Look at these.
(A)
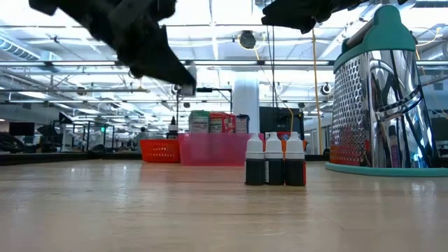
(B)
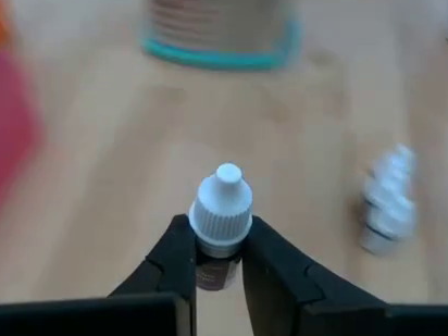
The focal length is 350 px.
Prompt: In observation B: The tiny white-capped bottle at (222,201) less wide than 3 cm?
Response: yes

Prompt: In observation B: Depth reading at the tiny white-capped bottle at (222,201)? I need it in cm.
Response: 8.4 cm

